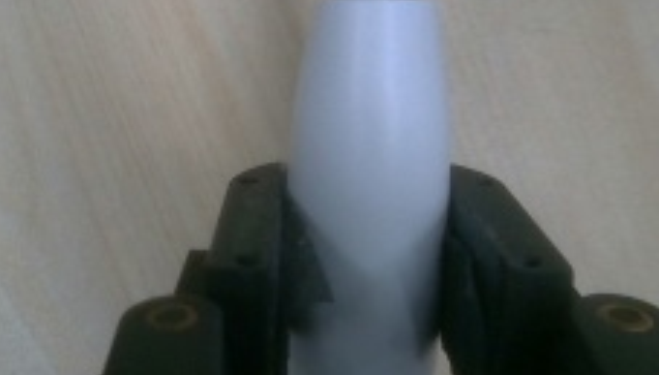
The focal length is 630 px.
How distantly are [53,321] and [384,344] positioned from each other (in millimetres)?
78

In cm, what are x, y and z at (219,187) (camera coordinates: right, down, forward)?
(-2.3, 0.0, 13.1)

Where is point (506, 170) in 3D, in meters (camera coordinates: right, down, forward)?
(0.038, -0.004, 0.137)

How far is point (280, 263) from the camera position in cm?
8.1

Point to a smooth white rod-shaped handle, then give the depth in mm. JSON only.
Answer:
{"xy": [370, 85], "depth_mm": 81}

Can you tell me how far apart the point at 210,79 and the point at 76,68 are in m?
0.027

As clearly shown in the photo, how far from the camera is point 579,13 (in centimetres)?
13.3

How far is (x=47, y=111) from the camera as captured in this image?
12.4 cm

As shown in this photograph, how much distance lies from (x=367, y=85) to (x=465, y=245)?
2.5 centimetres

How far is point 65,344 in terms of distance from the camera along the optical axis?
0.132m

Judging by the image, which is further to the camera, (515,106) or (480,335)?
(515,106)

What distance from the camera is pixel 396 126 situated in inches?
3.23

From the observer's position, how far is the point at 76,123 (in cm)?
12.5

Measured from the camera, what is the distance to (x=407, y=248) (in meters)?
0.087

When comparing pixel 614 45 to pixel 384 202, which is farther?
pixel 614 45

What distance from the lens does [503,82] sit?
134 millimetres
